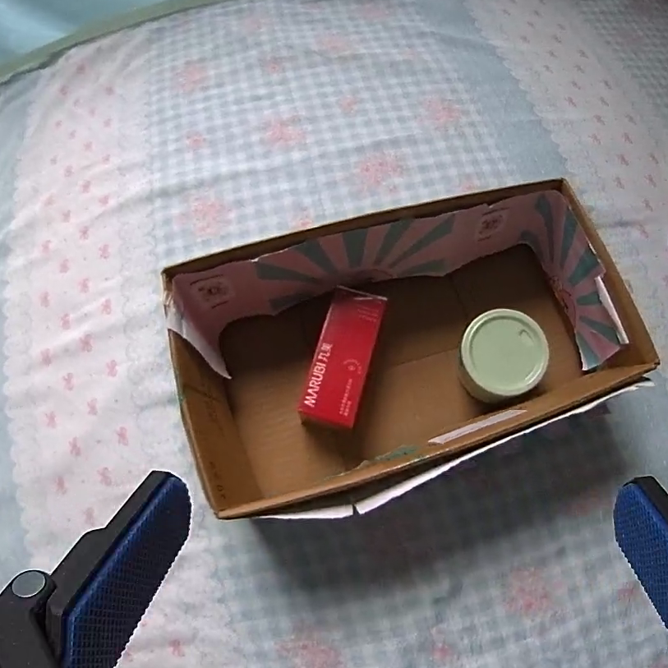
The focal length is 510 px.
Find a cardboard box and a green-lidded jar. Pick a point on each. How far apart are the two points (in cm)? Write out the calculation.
Cardboard box: pixel (260, 460), depth ≈ 37.2 cm
Green-lidded jar: pixel (502, 352), depth ≈ 38.0 cm
Difference in the image plane ≈ 20.3 cm
Depth difference = 38.0 - 37.2 = 0.8 cm
Distance = √(difference in the image plane² + depth difference²) = √(20.3² + 0.8²) = 20.3 cm
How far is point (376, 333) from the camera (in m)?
0.377
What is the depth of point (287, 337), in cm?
40.5
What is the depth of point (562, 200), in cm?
38.1
